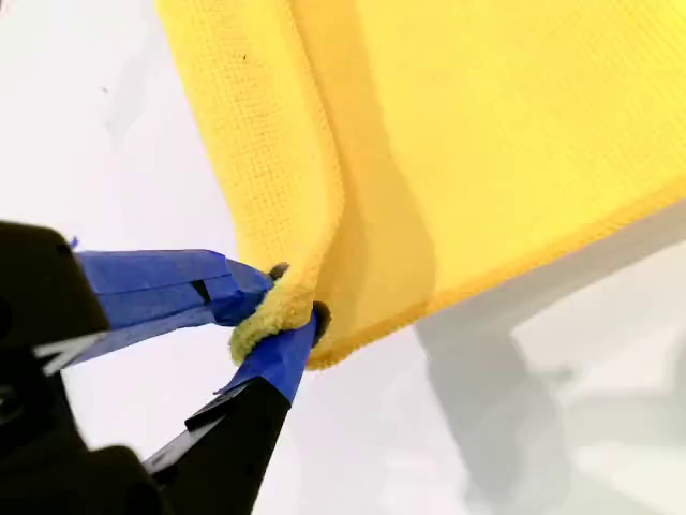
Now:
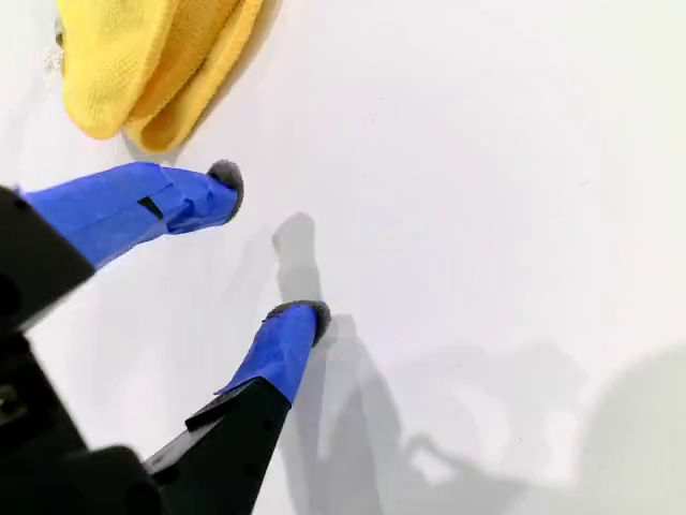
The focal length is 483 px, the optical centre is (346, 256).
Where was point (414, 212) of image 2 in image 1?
out of view
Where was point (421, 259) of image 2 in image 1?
out of view
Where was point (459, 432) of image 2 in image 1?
out of view
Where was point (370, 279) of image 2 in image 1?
out of view
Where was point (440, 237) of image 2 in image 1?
out of view
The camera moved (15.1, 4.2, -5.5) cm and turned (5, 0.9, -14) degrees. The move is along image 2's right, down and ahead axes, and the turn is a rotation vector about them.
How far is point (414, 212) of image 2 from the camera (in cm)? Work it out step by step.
In image 1: out of view, so can't triangulate
Depth by eye ≈ 14.7 cm
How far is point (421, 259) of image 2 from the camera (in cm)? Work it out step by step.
In image 1: out of view, so can't triangulate
Depth by eye ≈ 14.5 cm
